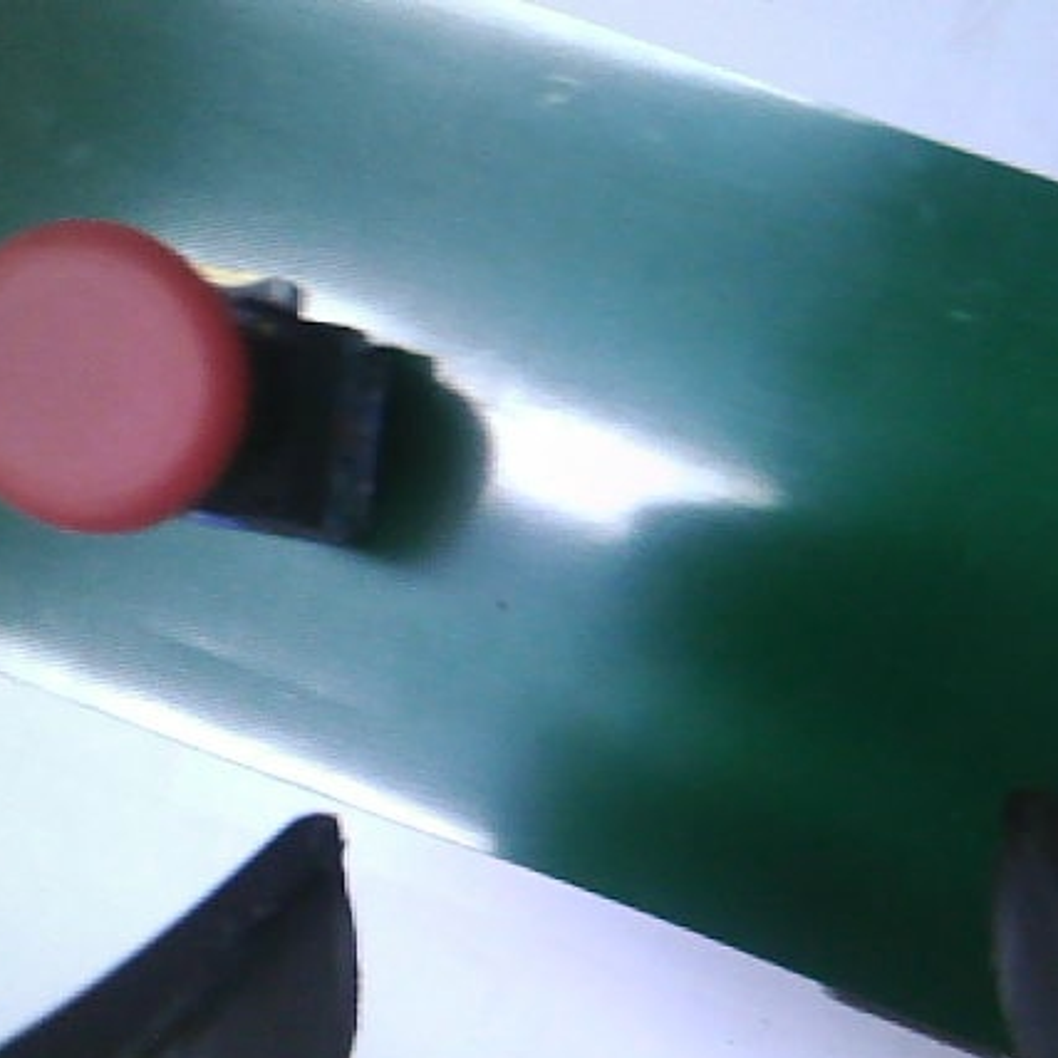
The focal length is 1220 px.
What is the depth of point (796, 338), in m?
0.218
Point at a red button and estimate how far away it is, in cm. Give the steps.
Location: (92, 372)
Opposite edges: (90, 221), (90, 529)
Size in pixels = 529 - 221 = 308 px
Physical size ~ 3.9 cm
Depth = focal length * physical size / size in pixels = 1220 * 3.9 / 308 = 15.4 cm
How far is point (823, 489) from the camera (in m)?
0.218
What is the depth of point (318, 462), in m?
0.200
